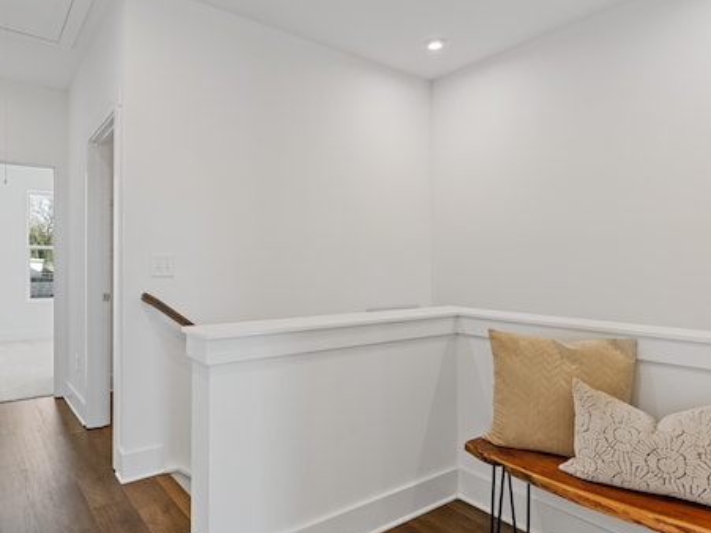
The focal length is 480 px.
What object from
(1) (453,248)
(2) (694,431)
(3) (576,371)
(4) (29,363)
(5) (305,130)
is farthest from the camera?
(4) (29,363)

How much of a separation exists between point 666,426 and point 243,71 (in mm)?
2749

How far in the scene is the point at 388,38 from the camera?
3236 mm

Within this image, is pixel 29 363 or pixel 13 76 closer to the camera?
pixel 13 76

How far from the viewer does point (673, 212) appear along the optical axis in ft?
8.78

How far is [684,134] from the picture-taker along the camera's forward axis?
2.64 metres

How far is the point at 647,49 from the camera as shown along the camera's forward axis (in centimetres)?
276

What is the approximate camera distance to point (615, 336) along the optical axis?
203 centimetres

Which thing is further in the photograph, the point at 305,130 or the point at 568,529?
the point at 305,130

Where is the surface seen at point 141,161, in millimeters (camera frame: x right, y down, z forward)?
(-1175, -573, 2532)

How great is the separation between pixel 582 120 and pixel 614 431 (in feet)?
6.63

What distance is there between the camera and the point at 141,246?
100 inches

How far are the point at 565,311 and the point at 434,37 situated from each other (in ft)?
6.41

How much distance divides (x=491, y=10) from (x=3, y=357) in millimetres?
6498

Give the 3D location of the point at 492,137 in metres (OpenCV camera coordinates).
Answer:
(0.96, -0.92, 3.53)

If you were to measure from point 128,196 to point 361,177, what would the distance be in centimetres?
167

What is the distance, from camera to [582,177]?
304cm

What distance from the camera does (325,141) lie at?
3.34 metres

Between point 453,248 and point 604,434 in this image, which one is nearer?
point 604,434

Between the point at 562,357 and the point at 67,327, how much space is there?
4.00m

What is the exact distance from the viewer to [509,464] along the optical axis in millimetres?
1845

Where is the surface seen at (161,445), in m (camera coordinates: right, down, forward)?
(-1.12, 1.03, 2.67)

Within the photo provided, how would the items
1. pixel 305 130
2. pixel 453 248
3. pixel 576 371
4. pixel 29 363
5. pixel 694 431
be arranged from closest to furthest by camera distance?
pixel 694 431, pixel 576 371, pixel 305 130, pixel 453 248, pixel 29 363
